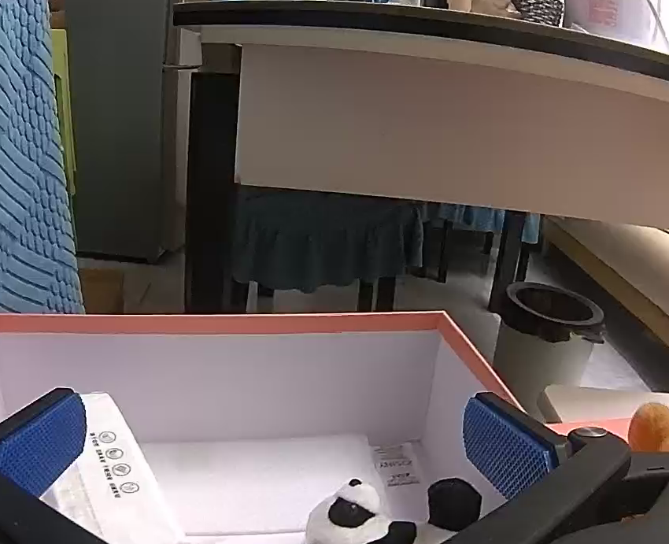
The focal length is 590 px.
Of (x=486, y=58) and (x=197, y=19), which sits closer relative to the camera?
(x=486, y=58)

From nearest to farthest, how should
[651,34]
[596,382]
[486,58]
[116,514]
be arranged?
[116,514], [486,58], [651,34], [596,382]

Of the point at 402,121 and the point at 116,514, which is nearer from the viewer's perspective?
the point at 116,514

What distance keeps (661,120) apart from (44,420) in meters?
0.669

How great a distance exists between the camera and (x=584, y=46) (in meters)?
0.468

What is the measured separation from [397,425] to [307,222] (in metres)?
0.819

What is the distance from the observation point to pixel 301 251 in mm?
1240

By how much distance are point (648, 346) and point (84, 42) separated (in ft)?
6.434

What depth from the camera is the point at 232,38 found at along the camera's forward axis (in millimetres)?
552

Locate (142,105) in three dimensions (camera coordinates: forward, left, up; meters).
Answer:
(1.704, 0.585, 0.513)

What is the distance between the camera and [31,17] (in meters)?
0.383

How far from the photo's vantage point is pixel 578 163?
603 mm

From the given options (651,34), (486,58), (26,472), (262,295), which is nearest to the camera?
(26,472)

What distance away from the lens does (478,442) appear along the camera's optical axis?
0.132m

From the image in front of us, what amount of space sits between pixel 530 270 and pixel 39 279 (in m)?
1.923

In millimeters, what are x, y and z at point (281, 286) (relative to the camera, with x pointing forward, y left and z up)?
(1259, 113, -30)

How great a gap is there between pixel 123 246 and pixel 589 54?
167.2 centimetres

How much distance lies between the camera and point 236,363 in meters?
0.408

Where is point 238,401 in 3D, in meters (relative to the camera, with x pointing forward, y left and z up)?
(0.419, 0.069, -0.095)

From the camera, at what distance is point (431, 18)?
476mm

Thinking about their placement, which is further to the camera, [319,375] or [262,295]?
[262,295]

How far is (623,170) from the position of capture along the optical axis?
1.989 ft

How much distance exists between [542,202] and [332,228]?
0.651m
